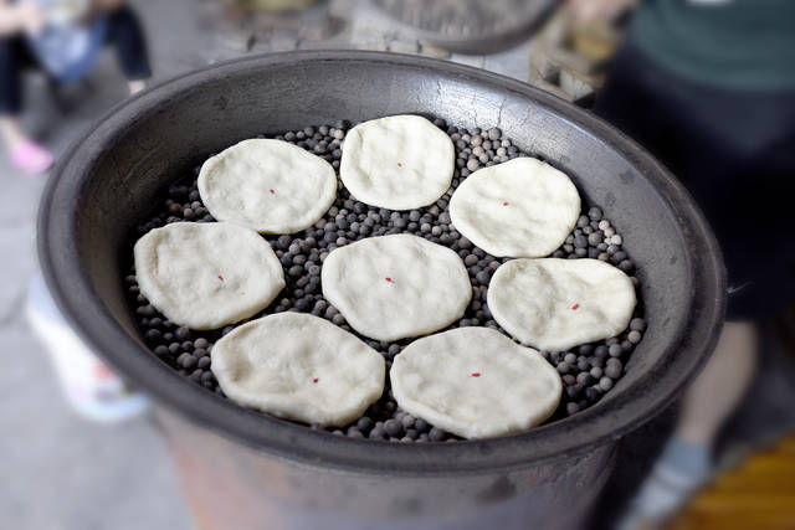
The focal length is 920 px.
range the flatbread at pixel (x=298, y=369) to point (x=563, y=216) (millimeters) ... 328
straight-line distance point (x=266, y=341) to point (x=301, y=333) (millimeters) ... 32
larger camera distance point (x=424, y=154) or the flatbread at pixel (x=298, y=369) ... point (x=424, y=154)
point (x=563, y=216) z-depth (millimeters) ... 941
